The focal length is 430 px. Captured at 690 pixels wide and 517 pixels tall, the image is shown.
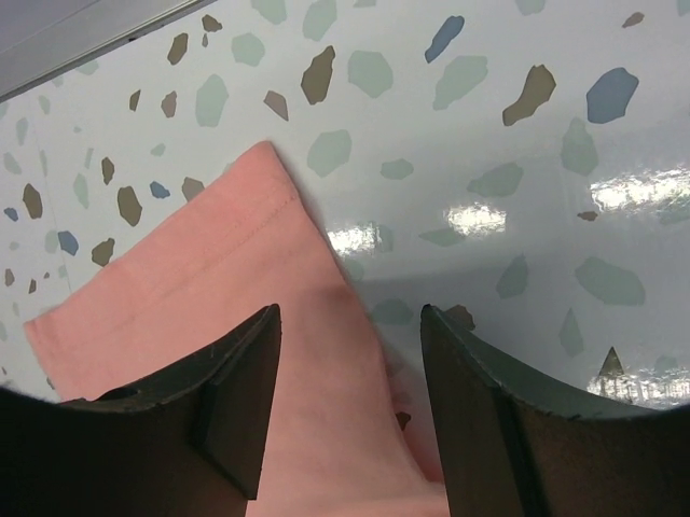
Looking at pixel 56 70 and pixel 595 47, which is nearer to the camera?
pixel 595 47

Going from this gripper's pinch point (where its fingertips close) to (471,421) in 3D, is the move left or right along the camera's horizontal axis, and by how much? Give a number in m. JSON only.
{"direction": "right", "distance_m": 0.026}

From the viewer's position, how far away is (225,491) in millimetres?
87

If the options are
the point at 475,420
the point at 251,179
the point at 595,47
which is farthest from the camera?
the point at 251,179

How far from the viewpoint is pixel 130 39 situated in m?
0.185

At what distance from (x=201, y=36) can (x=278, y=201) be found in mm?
77

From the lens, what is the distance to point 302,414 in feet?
0.583

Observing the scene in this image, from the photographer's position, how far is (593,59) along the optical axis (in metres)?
0.123

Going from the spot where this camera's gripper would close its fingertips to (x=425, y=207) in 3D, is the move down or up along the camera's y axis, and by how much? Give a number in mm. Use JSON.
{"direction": "up", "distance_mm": 38}

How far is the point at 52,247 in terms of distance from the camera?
0.223m

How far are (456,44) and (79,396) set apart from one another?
25.1 cm

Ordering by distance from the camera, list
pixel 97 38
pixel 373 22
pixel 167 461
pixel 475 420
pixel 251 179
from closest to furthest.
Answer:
1. pixel 167 461
2. pixel 475 420
3. pixel 373 22
4. pixel 251 179
5. pixel 97 38

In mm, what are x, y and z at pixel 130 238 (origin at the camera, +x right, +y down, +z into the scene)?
(-106, -13, 201)

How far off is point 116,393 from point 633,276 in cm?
13.8

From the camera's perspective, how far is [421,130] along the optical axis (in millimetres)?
144

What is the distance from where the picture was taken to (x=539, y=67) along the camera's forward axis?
12.8cm

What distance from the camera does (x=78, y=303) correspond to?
0.719 ft

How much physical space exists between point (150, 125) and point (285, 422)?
5.65 inches

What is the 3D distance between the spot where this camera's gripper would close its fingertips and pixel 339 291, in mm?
17

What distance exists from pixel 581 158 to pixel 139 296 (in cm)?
19.3

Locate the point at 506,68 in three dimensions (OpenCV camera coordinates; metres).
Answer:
(0.048, -0.062, 0.132)

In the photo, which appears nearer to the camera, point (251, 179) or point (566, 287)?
point (566, 287)

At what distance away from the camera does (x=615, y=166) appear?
12.5 centimetres

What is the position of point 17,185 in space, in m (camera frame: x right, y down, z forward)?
(-0.182, -0.043, 0.227)

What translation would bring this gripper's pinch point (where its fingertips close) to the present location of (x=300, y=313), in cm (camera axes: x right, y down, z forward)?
(-2.0, 0.2, 2.2)

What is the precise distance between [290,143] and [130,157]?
3.32 inches

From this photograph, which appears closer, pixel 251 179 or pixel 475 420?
pixel 475 420
